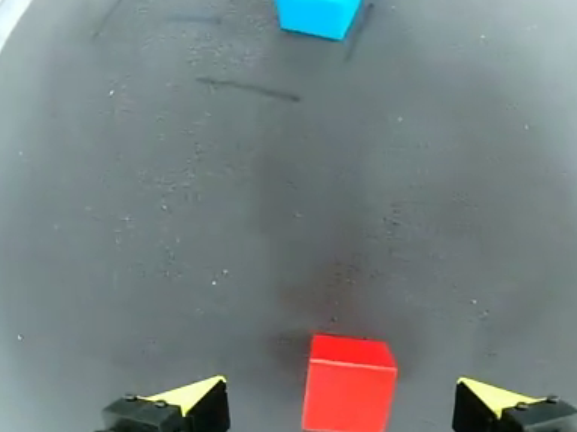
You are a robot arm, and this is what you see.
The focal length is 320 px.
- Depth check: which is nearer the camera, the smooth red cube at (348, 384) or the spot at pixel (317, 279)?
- The smooth red cube at (348, 384).
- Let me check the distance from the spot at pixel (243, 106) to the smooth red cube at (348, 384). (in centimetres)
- 12.1cm.
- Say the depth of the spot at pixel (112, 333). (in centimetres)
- 13.7cm.
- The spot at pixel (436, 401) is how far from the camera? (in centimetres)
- 11.5cm.
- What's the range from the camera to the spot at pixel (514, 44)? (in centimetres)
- 12.2cm.
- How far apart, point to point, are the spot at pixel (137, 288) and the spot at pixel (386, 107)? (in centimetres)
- 13.9cm.
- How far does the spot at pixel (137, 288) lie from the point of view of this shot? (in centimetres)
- 13.6cm.
